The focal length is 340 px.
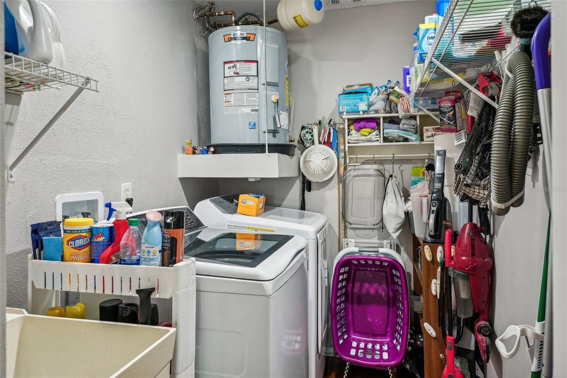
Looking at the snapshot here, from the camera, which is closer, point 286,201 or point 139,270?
point 139,270

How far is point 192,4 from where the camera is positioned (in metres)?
2.48

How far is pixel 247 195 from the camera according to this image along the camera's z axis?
2.20 meters

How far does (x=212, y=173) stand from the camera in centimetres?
224

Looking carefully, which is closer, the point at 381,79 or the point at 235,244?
the point at 235,244

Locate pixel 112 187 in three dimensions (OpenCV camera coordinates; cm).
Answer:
(-81, -1, 160)

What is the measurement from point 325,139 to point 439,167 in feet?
3.67

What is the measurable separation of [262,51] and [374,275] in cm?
175

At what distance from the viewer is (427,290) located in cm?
174

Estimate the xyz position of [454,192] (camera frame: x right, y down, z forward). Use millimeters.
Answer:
(627, 11, 1241)

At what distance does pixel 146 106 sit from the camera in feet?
6.21

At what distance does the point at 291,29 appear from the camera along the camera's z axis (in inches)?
99.2

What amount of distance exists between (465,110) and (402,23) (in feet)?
4.90

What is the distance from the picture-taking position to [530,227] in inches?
41.6

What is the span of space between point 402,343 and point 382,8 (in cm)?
244

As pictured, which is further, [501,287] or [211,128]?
[211,128]

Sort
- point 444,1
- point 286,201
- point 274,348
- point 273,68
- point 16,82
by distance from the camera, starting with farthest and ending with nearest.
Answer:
point 286,201, point 273,68, point 444,1, point 274,348, point 16,82

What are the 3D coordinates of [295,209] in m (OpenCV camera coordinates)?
(0.10, 0.17, 2.78)

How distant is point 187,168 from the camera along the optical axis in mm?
2271

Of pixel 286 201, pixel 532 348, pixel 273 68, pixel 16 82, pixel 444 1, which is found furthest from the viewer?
pixel 286 201

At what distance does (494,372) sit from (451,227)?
0.65 meters

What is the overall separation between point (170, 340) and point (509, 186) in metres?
0.90

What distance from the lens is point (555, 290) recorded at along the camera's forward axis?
483mm
